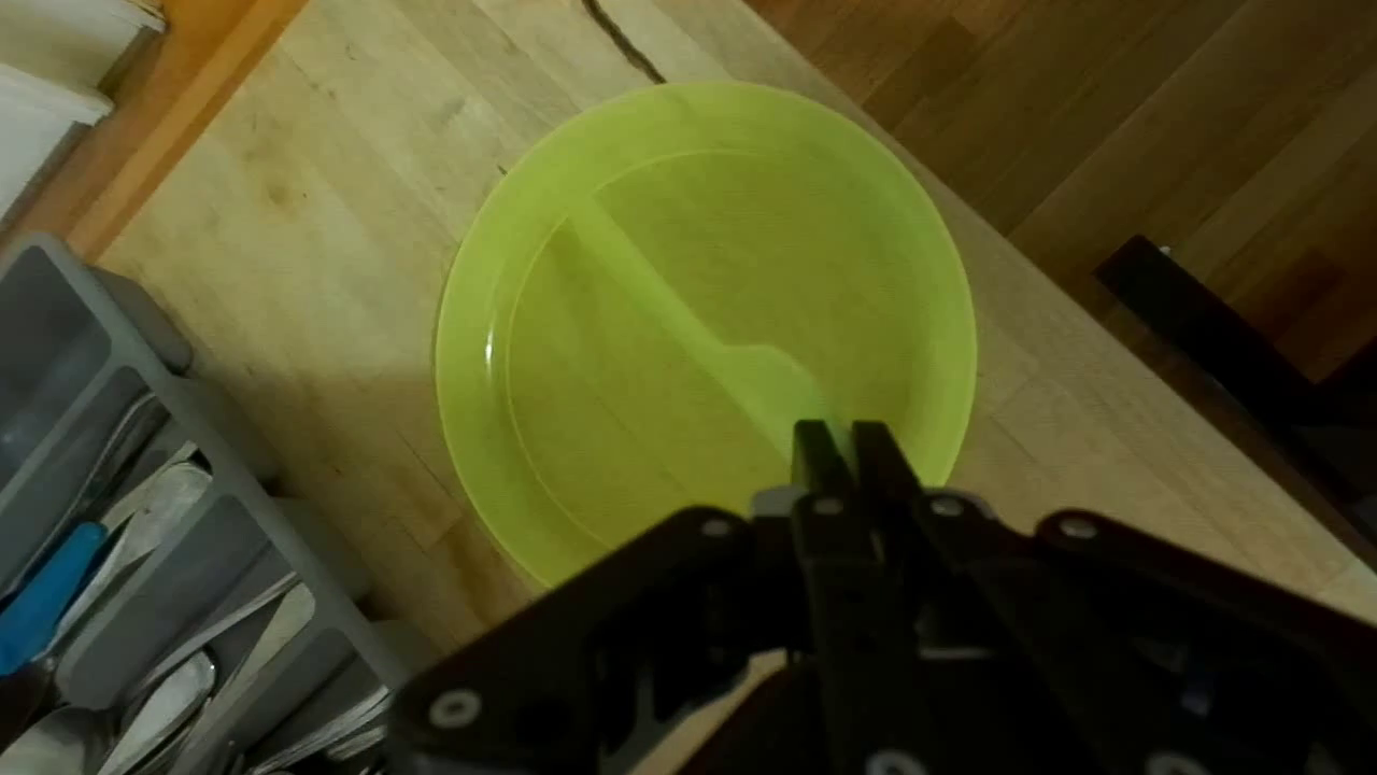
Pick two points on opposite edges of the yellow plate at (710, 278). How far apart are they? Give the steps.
Physical size: about 18.2 cm
Edge pixels: (437, 380), (952, 244)
Size in the image = sqrt((952 - 437)^2 + (380 - 244)^2) = 533 px
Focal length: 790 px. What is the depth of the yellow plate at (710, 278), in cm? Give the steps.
Distance from the camera = focal length * physical size / size in the image = 790 * 18.2 / 533 = 27.0 cm
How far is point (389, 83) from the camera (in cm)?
31.7
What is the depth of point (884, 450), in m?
0.152
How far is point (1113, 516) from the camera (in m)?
0.248
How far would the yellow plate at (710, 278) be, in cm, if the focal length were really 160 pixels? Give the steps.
Distance from the camera = focal length * physical size / size in the image = 160 * 18.2 / 533 = 5.5 cm
